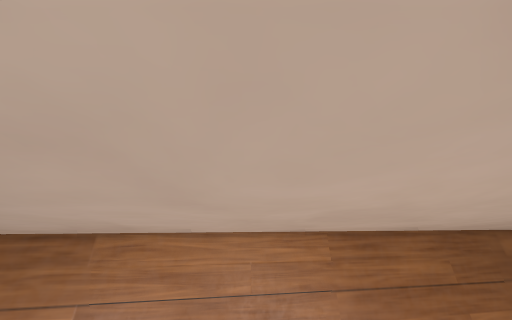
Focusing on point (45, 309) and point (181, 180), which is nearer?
point (181, 180)

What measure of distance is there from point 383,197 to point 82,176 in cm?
49.1

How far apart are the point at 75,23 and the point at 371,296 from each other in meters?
1.40

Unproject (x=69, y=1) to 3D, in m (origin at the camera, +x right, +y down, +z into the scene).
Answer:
(-0.071, -0.061, 0.075)

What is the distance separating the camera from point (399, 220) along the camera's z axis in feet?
2.40

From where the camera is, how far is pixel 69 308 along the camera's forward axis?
0.83 metres

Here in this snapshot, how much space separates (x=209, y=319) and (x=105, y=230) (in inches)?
24.00

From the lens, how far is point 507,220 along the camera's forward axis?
0.80 meters

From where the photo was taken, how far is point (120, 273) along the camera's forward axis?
2.981 feet

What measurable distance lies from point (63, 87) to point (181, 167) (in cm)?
12.6

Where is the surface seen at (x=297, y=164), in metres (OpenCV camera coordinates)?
(0.048, 0.005, 0.224)

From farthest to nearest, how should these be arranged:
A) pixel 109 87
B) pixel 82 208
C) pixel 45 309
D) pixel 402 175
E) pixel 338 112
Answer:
1. pixel 45 309
2. pixel 82 208
3. pixel 402 175
4. pixel 338 112
5. pixel 109 87

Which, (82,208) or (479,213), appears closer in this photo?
(82,208)

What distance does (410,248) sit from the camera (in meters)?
1.17

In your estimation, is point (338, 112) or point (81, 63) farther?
point (338, 112)

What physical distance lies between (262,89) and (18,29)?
11.2 centimetres

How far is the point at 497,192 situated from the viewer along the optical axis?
1.197ft

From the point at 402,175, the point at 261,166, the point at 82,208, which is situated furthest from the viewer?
the point at 82,208

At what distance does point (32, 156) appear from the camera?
0.19 m

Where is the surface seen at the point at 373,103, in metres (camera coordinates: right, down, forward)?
(0.079, -0.038, 0.132)

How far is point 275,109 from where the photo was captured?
135 millimetres

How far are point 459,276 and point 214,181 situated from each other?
1653mm

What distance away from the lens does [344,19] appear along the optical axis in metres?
0.08
